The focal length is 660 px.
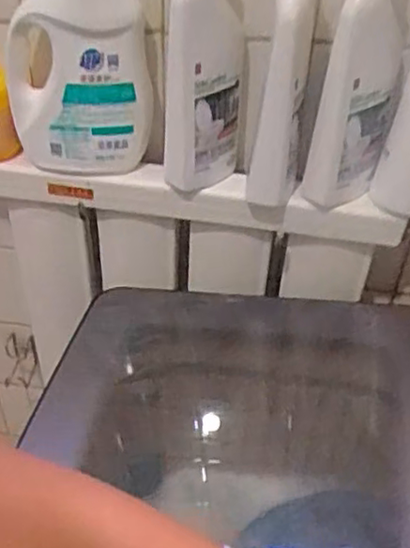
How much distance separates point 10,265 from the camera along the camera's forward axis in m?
0.999

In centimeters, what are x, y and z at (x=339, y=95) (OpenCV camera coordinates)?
(12.6, -16.8, 65.9)

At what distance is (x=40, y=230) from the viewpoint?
90.0cm

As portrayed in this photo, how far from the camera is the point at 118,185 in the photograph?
79.2 centimetres

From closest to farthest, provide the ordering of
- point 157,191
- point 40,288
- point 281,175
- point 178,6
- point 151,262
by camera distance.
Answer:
point 178,6, point 281,175, point 157,191, point 151,262, point 40,288

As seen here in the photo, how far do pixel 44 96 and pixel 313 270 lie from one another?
0.379m

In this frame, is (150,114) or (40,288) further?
(40,288)

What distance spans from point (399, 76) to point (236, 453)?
0.554 m

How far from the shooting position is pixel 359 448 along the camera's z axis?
897 mm

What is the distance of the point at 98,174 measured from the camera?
788mm

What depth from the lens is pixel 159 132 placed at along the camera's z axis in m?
0.777

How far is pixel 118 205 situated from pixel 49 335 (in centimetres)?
37.7

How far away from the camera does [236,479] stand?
93.6cm

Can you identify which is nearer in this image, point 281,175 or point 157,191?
point 281,175

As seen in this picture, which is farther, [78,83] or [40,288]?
[40,288]

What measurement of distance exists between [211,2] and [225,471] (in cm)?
62.0

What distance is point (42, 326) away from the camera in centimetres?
108.0

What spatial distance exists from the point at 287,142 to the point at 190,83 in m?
0.113

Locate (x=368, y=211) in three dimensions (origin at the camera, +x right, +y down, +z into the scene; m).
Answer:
(0.177, -0.066, 0.741)

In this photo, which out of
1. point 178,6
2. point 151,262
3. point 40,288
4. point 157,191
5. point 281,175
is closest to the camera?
point 178,6

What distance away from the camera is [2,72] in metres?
0.795

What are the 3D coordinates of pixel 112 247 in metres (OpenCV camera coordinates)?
(-0.126, -0.035, 0.890)

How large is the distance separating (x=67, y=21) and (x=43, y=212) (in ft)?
0.824
